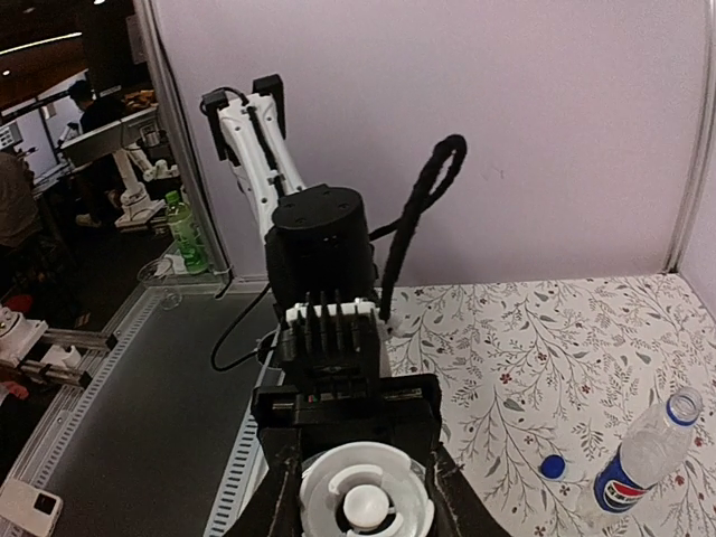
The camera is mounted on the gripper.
Of the statements the blue cap near column 550, row 467 is nearer or the Pepsi bottle near column 640, row 457 is nearer, regarding closeness to the lens, which one is an error?
Answer: The blue cap is nearer.
If you stood in front of the camera facing into its lens, which hand would be on the side of the Pepsi bottle near column 640, row 457: left or right?
Answer: Left.
Assuming they are the same real size, which would fill more of this camera's frame, the blue cap near column 550, row 467 or the Pepsi bottle near column 640, row 457?
Answer: The Pepsi bottle.
